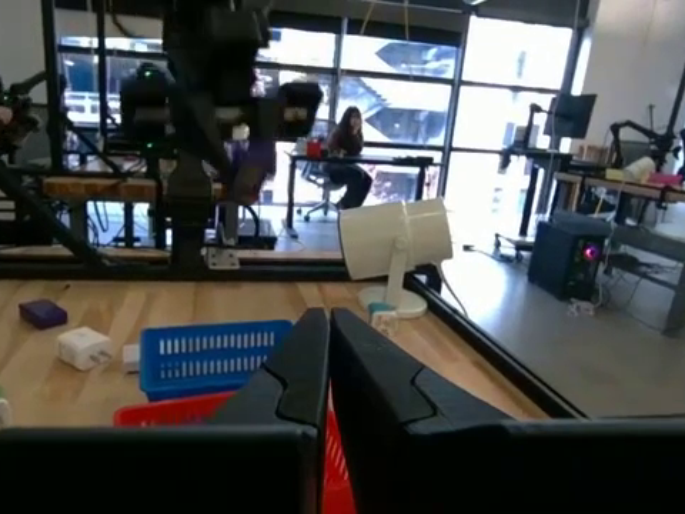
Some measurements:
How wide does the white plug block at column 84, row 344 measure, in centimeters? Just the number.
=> 5.1
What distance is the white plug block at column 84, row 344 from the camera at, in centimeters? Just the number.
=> 48.3
